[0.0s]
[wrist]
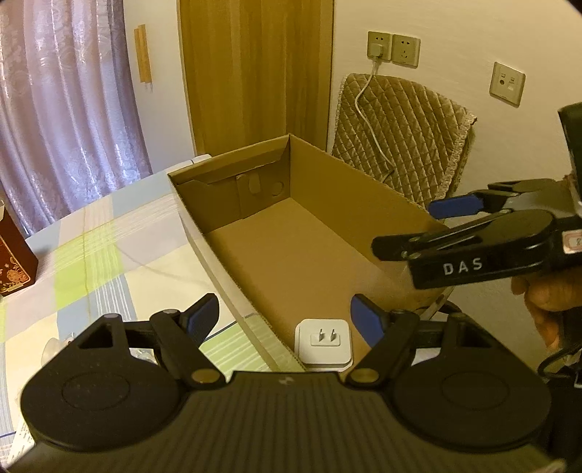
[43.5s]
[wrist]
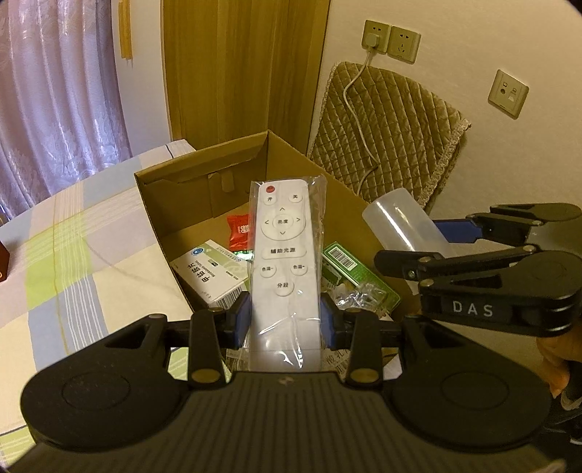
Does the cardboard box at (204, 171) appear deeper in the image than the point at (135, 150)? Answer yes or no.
No.
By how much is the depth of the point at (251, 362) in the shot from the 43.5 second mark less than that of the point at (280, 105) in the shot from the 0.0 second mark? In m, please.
0.62 meters.
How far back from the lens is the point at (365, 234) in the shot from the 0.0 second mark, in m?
0.38 meters.
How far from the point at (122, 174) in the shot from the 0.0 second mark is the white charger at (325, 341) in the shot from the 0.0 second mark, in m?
1.42 meters.
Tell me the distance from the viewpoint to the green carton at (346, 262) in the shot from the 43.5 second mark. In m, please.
0.33 meters.
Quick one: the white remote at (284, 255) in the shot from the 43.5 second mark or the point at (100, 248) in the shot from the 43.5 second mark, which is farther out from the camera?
The point at (100, 248) in the shot from the 43.5 second mark.
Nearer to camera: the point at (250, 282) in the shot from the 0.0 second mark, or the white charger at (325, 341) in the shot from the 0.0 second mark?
The white charger at (325, 341) in the shot from the 0.0 second mark.
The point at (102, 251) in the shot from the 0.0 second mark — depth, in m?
0.41 meters.
